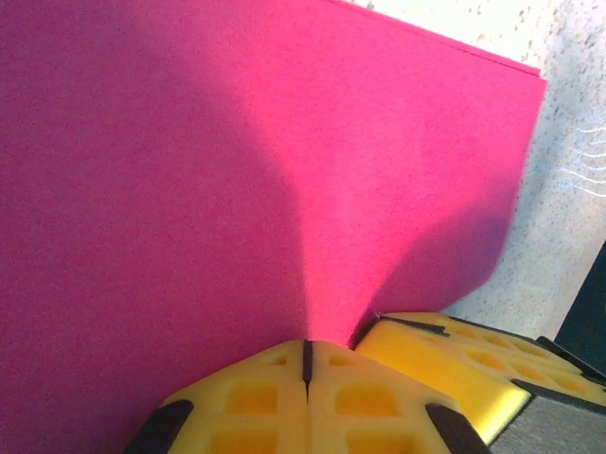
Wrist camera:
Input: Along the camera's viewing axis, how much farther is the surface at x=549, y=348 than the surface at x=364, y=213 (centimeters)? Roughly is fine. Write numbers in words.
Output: Four centimetres
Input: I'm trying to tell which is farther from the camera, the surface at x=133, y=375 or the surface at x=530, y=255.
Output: The surface at x=530, y=255
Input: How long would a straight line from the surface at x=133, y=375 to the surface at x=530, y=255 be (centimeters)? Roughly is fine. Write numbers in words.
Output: Twenty-four centimetres
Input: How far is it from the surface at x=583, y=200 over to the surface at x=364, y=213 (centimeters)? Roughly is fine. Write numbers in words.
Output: Twenty-seven centimetres
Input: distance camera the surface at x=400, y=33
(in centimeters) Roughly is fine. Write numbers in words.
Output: Eight centimetres
